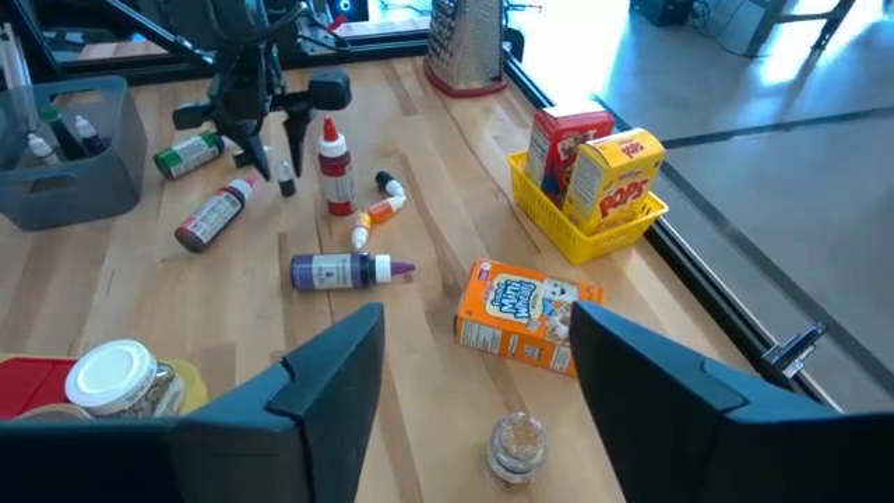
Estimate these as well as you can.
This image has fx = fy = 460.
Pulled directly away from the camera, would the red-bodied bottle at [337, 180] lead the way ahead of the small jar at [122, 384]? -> yes
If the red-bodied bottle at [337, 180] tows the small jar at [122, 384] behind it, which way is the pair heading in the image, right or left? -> right
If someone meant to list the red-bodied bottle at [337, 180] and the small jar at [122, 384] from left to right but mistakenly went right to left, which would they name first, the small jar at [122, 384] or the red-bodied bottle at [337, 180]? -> the red-bodied bottle
